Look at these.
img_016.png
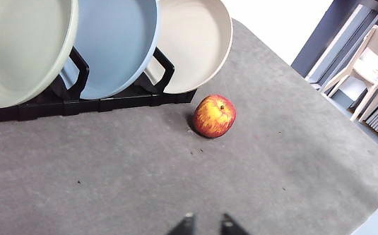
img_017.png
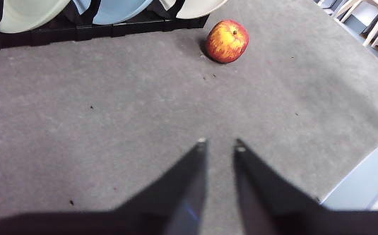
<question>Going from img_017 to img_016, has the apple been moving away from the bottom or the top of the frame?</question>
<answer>The top</answer>
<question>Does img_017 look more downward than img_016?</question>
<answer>Yes</answer>
